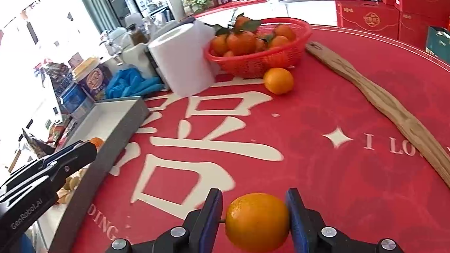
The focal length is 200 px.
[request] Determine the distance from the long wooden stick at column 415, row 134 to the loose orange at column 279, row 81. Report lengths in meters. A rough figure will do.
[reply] My estimate is 0.16 m.
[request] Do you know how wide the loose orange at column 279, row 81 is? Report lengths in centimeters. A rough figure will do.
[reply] It measures about 4 cm.
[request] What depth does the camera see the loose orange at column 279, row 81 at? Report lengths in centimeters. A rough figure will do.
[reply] It's roughly 23 cm from the lens.
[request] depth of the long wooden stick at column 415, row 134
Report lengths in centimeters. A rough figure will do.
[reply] Roughly 15 cm.
